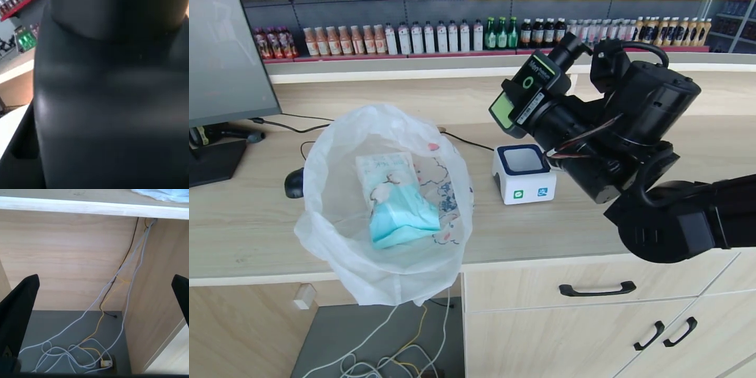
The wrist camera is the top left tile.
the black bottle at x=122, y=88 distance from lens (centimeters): 4.9
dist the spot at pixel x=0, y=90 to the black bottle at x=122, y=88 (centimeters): 65.3
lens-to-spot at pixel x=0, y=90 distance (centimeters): 64.6
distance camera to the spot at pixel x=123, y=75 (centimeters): 5.0
